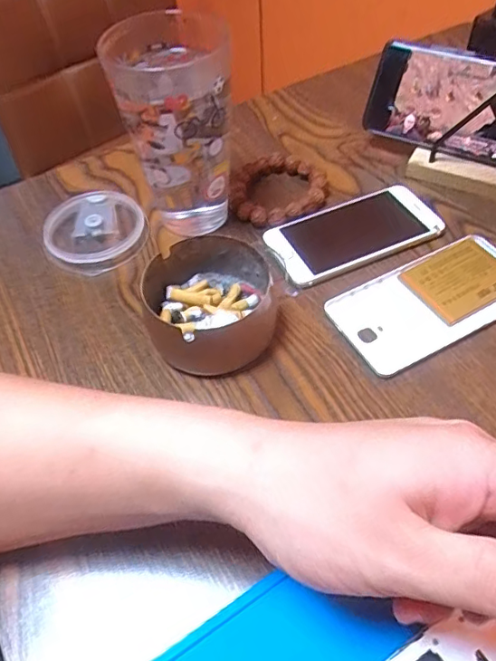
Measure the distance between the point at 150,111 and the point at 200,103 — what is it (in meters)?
0.033

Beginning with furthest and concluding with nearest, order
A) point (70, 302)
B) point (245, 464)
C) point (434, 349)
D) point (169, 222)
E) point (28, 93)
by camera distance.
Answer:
point (28, 93), point (169, 222), point (70, 302), point (434, 349), point (245, 464)

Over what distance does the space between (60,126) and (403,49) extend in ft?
2.815

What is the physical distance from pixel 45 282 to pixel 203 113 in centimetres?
17.8

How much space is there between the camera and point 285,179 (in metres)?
0.476

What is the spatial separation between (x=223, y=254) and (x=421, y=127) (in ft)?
0.748

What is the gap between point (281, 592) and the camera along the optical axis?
261 mm

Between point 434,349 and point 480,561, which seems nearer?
point 480,561

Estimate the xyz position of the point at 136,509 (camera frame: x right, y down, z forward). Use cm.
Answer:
(-4.8, 7.6, 22.3)

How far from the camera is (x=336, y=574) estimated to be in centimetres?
17.7

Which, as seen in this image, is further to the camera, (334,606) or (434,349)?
(434,349)

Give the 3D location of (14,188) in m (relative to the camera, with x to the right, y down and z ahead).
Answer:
(-0.216, -0.132, 0.486)

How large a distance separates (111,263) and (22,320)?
80mm

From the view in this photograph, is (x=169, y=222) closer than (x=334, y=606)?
No

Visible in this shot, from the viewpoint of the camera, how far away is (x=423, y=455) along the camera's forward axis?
175 millimetres

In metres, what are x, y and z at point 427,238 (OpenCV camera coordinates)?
(0.141, -0.072, 0.411)

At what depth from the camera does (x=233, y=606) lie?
0.259m

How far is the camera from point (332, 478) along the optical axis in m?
0.178

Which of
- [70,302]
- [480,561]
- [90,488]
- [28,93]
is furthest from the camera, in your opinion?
[28,93]

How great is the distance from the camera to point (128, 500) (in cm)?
22.0

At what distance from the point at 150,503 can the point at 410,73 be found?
1.358 feet

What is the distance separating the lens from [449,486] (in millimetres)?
172

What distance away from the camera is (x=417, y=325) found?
361 mm
